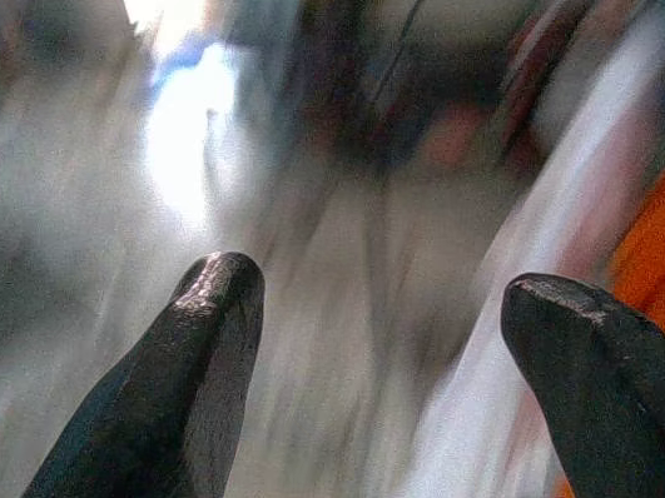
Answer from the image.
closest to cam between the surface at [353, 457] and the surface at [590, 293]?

surface at [590, 293]

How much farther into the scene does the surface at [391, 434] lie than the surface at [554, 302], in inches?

35.8

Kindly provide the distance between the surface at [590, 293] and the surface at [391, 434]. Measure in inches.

38.7

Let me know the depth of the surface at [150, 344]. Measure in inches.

2.8

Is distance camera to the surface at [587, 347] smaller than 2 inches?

No

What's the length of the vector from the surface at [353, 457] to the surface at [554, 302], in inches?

37.8

